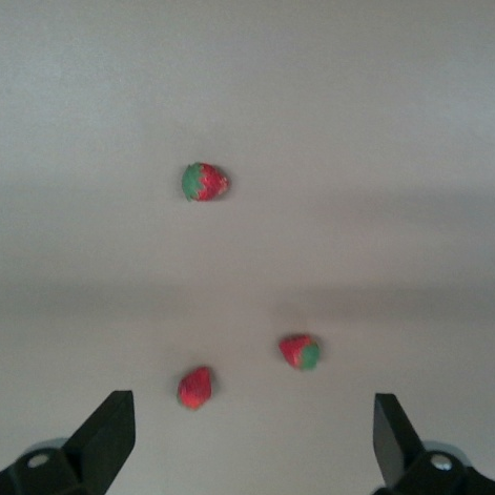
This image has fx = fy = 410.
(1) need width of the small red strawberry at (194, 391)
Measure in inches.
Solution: 1.2 in or so.
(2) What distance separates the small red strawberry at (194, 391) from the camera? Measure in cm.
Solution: It's roughly 36.9 cm from the lens.
